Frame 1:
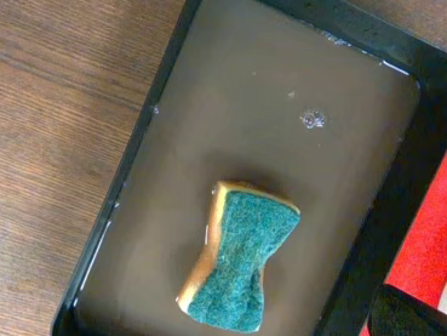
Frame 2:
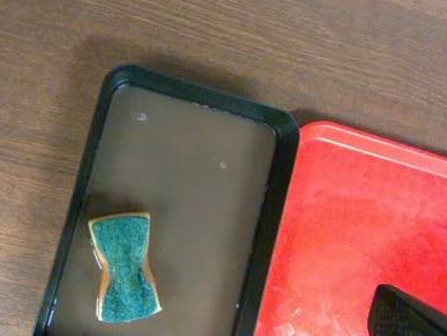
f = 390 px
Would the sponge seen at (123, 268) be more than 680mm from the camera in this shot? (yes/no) No
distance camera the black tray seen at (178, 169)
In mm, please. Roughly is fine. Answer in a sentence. Measured from the camera, the black tray seen at (178, 169) is 384mm away.
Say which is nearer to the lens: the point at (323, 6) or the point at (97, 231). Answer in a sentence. Weighing the point at (323, 6) against the point at (97, 231) for camera distance, the nearer is the point at (97, 231).
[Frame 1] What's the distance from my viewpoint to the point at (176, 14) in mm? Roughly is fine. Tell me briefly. The camera is separated from the point at (176, 14) by 263mm.
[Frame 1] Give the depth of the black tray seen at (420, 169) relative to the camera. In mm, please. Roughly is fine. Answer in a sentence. From where the picture was taken, the black tray seen at (420, 169) is about 275mm away.
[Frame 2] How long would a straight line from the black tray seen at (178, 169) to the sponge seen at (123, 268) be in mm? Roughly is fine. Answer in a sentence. The 3D distance between the black tray seen at (178, 169) and the sponge seen at (123, 268) comes to 107mm.
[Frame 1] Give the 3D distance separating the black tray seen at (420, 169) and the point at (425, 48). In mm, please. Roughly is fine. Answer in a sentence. distance from the black tray seen at (420, 169) to the point at (425, 48) is roughly 77mm
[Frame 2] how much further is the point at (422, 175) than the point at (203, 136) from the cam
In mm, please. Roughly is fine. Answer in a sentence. Taking the point at (203, 136) as the reference, the point at (422, 175) is farther away by 64mm.
